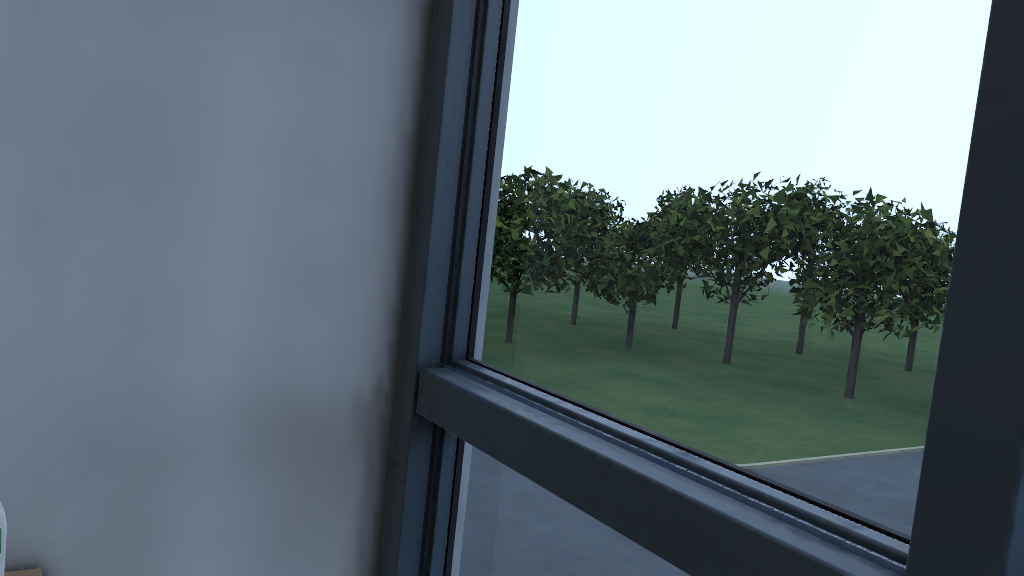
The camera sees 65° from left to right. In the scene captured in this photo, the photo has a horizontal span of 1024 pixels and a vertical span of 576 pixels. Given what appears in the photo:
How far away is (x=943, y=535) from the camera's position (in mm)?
423

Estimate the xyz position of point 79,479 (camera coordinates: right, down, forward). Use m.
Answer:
(-0.450, 0.199, 0.833)

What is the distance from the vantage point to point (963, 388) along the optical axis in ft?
1.372

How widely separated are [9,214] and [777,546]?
74.2 cm

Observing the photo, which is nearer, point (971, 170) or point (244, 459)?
point (971, 170)

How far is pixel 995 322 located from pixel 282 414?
0.752 metres

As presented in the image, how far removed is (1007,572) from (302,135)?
2.534 ft

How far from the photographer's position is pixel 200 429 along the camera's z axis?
891 mm

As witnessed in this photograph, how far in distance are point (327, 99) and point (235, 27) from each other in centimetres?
12.2

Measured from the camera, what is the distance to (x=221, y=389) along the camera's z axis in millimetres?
898

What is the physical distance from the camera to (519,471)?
774mm

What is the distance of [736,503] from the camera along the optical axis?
58.1cm

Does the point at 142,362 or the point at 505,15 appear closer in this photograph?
the point at 142,362

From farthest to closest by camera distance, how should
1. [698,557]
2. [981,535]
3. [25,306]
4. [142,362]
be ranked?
[142,362], [25,306], [698,557], [981,535]

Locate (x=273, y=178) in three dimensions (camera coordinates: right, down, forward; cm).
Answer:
(-26.8, -12.3, 90.0)

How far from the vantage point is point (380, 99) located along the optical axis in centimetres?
95.4

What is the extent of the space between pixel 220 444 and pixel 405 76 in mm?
481

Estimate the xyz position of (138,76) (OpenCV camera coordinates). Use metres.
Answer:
(-0.380, -0.215, 0.815)

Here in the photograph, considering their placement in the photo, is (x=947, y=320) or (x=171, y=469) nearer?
(x=947, y=320)

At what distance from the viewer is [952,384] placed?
0.423 metres

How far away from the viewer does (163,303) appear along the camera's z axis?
85.5cm

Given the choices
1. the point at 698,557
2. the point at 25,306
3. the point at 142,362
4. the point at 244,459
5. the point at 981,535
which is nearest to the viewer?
the point at 981,535

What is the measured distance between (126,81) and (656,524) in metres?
0.664
